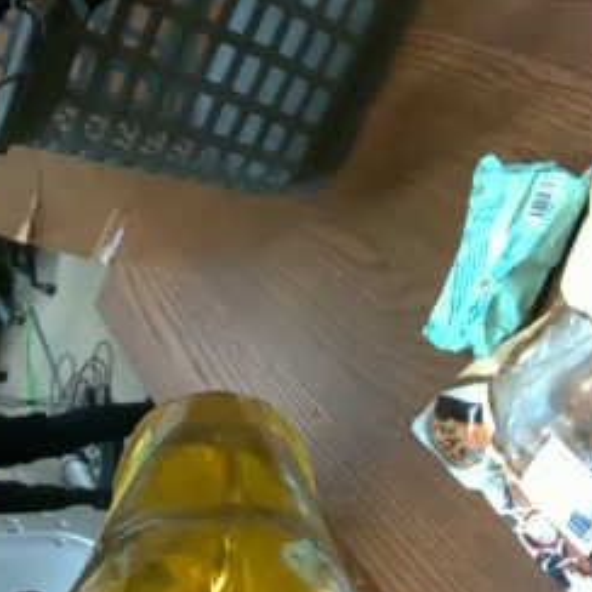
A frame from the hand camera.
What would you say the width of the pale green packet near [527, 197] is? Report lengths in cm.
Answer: About 5.1 centimeters across.
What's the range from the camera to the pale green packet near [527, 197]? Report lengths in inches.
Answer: Maybe 17.4 inches.
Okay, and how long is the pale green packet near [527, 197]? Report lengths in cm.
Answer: Roughly 11.3 centimeters.
